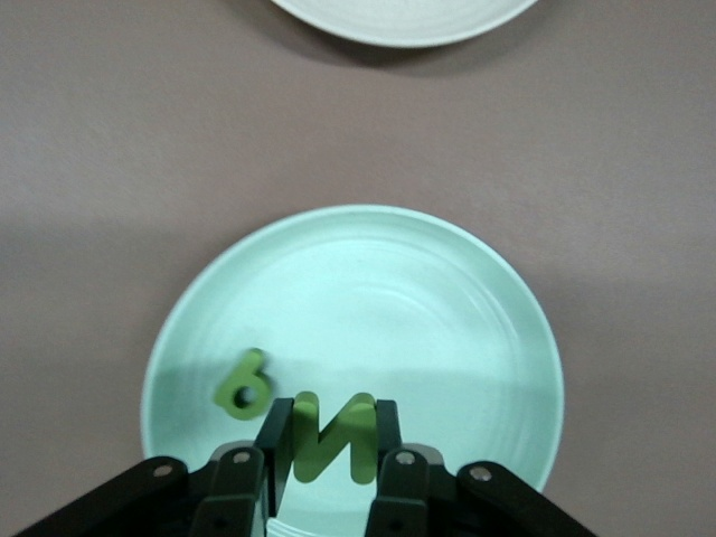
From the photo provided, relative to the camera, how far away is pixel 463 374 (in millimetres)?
226

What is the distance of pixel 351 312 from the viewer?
0.217 metres

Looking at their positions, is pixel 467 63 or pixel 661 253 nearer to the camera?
pixel 467 63

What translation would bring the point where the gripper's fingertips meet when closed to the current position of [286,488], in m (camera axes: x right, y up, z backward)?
(-0.028, -0.048, -0.056)

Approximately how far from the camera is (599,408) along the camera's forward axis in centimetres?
24.6

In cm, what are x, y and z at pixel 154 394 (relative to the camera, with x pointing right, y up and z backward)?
(-9.1, -5.3, -19.0)

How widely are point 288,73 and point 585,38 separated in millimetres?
156

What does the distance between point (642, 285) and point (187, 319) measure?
241 millimetres

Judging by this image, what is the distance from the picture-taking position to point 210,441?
211mm

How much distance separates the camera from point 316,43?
0.210m

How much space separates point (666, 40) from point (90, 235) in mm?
313

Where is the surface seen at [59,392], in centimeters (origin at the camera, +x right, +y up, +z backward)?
(-14.7, -5.8, -21.0)

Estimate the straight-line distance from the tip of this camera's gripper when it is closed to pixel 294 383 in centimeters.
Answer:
5.8

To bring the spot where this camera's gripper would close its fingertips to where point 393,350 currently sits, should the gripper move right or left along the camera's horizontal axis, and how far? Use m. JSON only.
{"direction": "right", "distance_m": 0.026}

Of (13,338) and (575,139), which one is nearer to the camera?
(13,338)

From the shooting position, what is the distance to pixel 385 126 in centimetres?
21.7

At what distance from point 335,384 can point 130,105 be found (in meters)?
0.166

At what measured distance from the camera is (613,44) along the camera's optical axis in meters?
0.227

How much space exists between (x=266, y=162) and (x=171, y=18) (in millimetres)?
78

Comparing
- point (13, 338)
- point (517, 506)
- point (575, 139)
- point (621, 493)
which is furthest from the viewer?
point (621, 493)

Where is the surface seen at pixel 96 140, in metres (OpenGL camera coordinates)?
(-0.124, 0.062, -0.202)

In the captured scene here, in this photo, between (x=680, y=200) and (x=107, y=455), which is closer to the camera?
(x=107, y=455)

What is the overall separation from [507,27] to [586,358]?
0.182m

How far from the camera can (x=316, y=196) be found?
8.52 inches

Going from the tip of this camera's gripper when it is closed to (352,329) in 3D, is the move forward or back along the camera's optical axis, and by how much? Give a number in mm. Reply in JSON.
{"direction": "forward", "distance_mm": 53}

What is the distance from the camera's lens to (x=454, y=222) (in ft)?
0.742

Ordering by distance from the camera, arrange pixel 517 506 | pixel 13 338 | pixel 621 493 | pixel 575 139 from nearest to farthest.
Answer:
1. pixel 517 506
2. pixel 13 338
3. pixel 575 139
4. pixel 621 493
